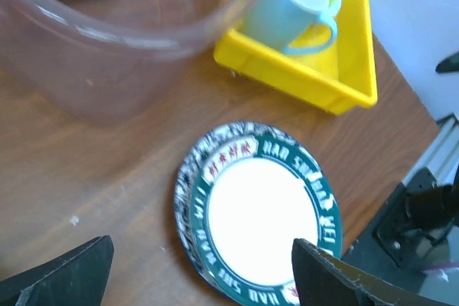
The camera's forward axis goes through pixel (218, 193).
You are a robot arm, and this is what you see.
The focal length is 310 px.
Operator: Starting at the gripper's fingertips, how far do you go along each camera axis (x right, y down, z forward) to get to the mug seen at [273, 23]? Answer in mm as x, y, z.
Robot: [77, -234, 231]
